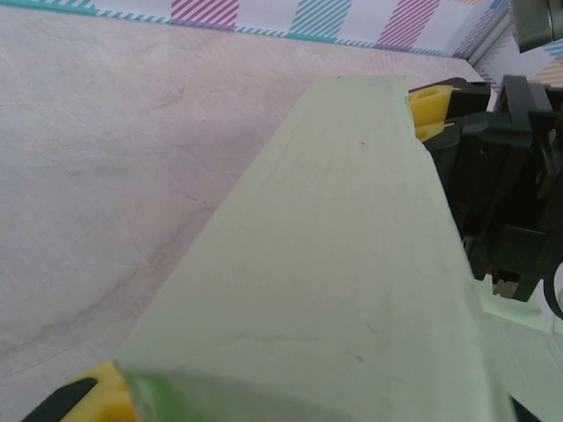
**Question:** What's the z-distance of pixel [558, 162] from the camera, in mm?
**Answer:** 112 mm

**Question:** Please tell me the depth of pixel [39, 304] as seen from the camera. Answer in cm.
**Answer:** 20.8 cm

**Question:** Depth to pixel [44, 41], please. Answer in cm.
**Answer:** 33.3 cm

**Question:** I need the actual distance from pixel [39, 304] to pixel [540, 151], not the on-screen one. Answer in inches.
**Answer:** 10.4 in

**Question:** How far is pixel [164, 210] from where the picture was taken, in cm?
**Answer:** 27.2 cm

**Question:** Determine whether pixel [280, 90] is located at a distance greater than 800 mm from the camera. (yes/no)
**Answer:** no

